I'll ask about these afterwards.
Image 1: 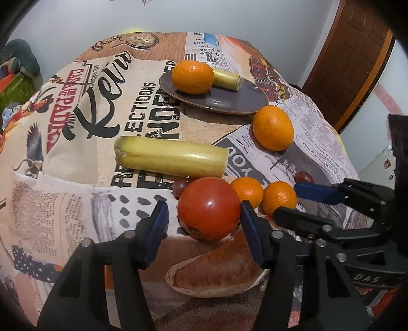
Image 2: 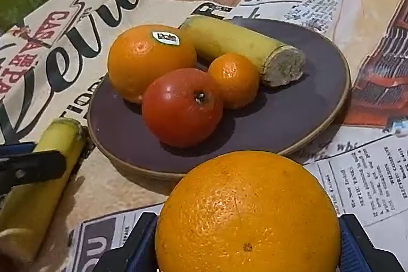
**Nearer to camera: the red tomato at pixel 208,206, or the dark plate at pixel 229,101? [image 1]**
the red tomato

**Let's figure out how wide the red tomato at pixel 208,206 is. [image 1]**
1.7 inches

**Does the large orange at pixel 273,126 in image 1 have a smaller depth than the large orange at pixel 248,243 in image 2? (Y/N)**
N

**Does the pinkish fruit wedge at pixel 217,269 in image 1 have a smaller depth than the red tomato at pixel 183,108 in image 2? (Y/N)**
Y

